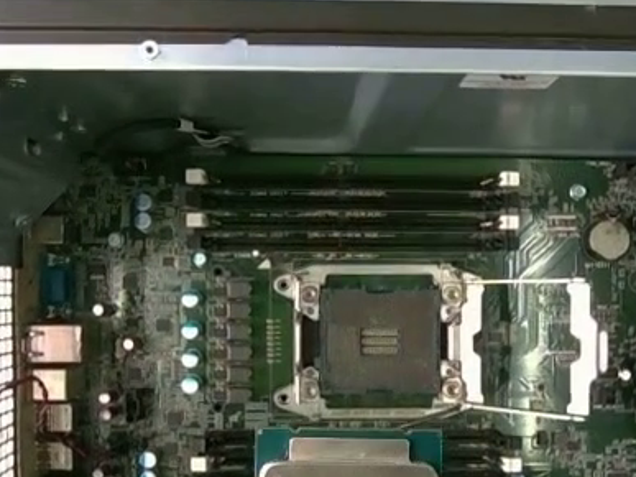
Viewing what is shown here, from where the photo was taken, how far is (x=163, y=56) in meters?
0.176

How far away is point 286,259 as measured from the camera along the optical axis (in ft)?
1.058

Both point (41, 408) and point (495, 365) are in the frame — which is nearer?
point (41, 408)

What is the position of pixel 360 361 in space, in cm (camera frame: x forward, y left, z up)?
(31.7, -2.1, -6.0)

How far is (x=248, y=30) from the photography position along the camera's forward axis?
17.6 centimetres

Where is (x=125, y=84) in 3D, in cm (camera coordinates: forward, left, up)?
(22.2, 6.4, 5.1)

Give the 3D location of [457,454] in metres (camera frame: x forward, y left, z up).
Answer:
(0.312, -0.069, -0.106)

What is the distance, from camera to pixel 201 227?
0.315 m

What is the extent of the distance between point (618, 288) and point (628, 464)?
8.9 centimetres

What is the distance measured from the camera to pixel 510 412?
317 millimetres

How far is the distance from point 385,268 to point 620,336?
0.124 meters

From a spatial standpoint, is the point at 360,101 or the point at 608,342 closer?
the point at 360,101

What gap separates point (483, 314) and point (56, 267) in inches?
8.28

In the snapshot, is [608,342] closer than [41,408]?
No

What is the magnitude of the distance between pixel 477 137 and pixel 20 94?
187 mm

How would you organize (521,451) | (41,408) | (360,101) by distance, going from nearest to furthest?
1. (360,101)
2. (41,408)
3. (521,451)

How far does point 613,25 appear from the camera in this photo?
17.8 cm

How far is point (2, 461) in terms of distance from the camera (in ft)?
0.859

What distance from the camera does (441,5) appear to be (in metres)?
0.178

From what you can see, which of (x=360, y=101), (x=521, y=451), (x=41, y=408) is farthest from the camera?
(x=521, y=451)

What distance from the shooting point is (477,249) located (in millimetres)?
323

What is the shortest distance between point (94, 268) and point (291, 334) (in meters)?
0.102

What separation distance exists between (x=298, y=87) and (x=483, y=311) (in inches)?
6.11
